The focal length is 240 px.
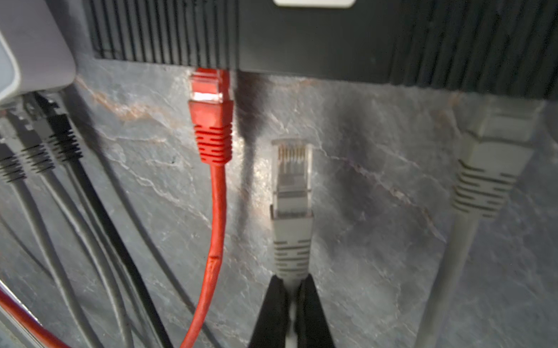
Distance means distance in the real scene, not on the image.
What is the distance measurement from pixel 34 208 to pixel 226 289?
12.3 centimetres

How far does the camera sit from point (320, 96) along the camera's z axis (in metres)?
0.086

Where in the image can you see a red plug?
(212, 112)

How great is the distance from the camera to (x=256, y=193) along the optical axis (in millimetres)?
112

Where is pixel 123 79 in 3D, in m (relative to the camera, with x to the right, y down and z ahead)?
(-0.071, -0.041, 0.110)

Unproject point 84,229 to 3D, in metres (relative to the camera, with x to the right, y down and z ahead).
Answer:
(-0.110, 0.029, 0.145)

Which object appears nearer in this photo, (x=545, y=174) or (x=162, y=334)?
(x=545, y=174)

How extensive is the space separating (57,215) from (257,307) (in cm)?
14.8

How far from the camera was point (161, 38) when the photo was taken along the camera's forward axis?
0.066 m

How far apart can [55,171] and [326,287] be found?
0.167m

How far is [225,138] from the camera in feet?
0.292

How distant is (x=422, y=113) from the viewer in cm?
7.7

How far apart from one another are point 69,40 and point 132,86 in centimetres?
3.7

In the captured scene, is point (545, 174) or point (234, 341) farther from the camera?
point (234, 341)

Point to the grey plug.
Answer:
(291, 167)

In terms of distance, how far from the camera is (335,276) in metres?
0.118

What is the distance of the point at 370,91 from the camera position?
8.0 cm

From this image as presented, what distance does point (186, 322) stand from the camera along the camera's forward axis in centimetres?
17.4

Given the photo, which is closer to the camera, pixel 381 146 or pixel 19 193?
pixel 381 146
